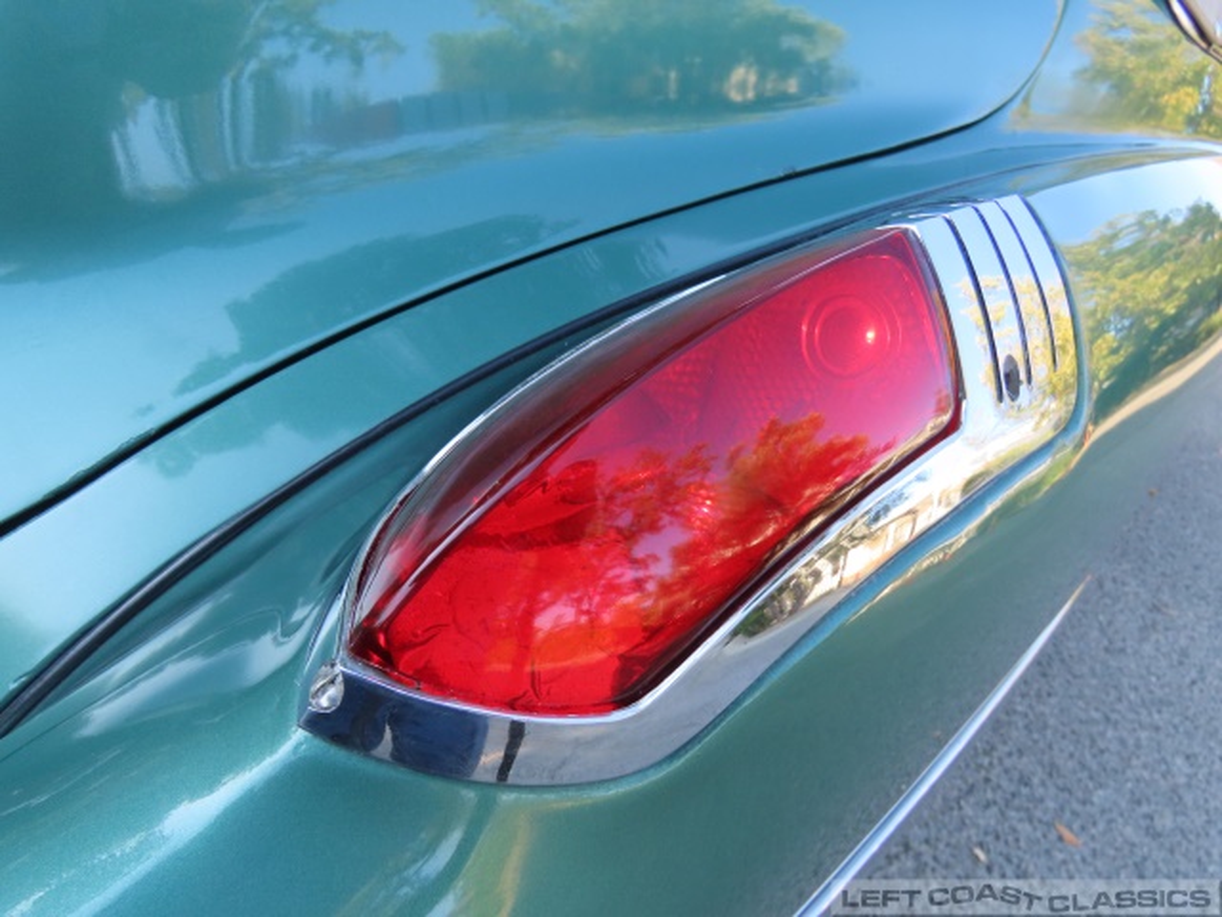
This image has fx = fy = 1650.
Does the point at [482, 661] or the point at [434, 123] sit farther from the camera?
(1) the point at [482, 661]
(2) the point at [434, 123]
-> (2)
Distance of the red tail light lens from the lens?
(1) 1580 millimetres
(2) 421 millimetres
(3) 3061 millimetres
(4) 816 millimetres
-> (2)
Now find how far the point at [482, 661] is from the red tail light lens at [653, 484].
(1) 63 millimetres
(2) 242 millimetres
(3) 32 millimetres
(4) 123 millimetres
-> (1)
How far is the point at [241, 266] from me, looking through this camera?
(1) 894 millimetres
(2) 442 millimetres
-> (2)
